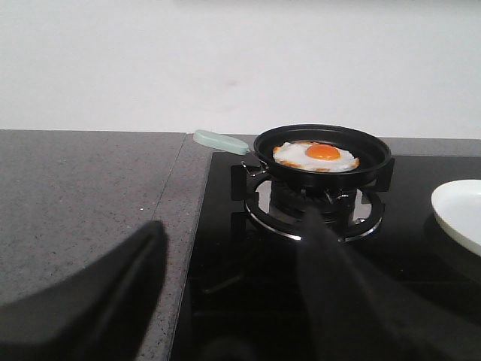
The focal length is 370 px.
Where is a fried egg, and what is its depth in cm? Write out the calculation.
Pixel: (316, 156)
Endpoints: (273, 150), (358, 162)
Size in pixels = √((358 - 273)² + (162 - 150)²) = 86 px
True size ≈ 10.8 cm
Distance = focal length × true size / size in pixels = 370 × 10.8 / 86 = 46.5 cm
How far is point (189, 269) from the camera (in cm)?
38.2
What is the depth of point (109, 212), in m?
0.480
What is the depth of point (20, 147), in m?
0.665
